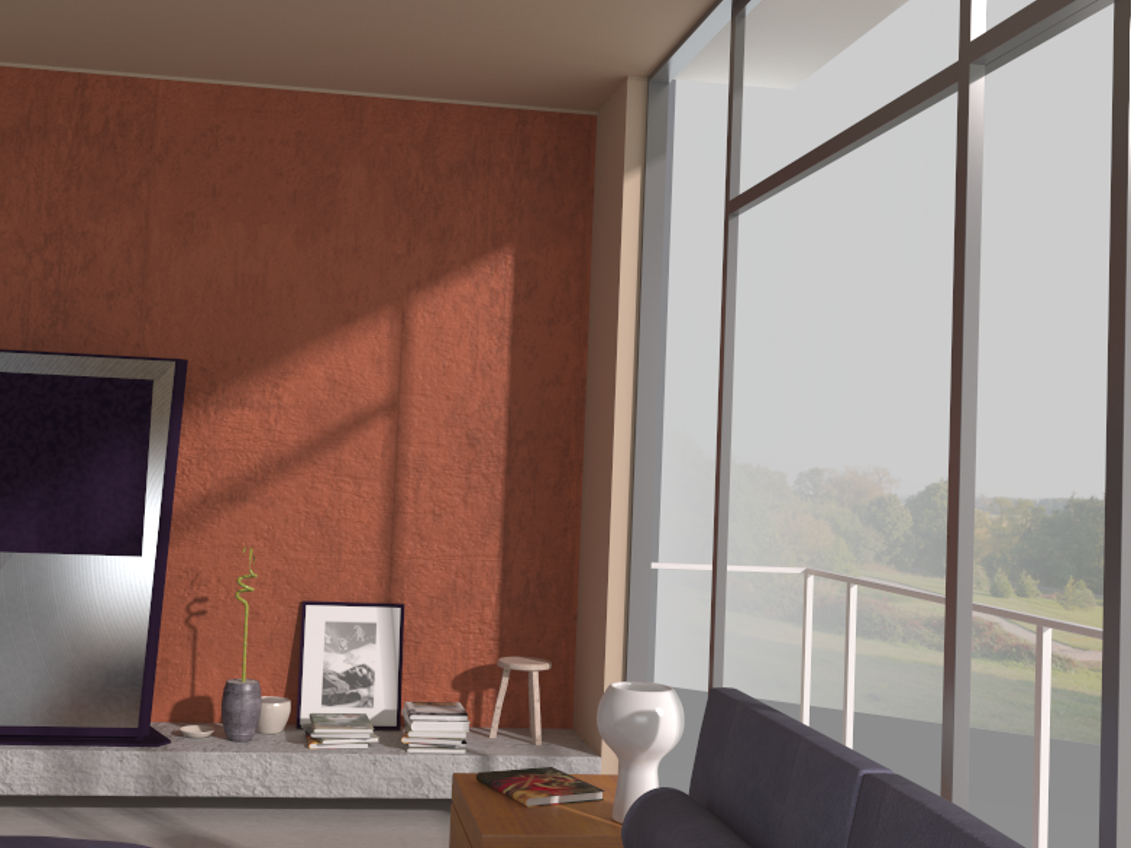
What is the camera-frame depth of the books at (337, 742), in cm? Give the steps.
Edges: (307, 742), (377, 742)
True size parallel to the image plane ≈ 29.4 cm
Size in the image = 377 − 307 = 70 px
Focal length ≈ 1280 px
Distance from the camera = focal length × true size / size in the image = 1280 × 29.4 / 70 = 537.6 cm
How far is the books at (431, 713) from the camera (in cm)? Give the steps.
Edges: (403, 711), (466, 711)
True size parallel to the image plane ≈ 27.0 cm
Size in the image = 466 − 403 = 63 px
Distance from the camera = focal length × true size / size in the image = 1280 × 27.0 / 63 = 548.6 cm
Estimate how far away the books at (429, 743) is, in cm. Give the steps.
Edges: (400, 742), (466, 746)
True size parallel to the image plane ≈ 27.8 cm
Size in the image = √((466 − 400)² + (746 − 742)²) = 66 px
Distance from the camera = focal length × true size / size in the image = 1280 × 27.8 / 66 = 539.2 cm
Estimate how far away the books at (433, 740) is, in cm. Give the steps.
Edges: (400, 741), (465, 741)
True size parallel to the image plane ≈ 27.5 cm
Size in the image = 465 − 400 = 65 px
Distance from the camera = focal length × true size / size in the image = 1280 × 27.5 / 65 = 541.5 cm
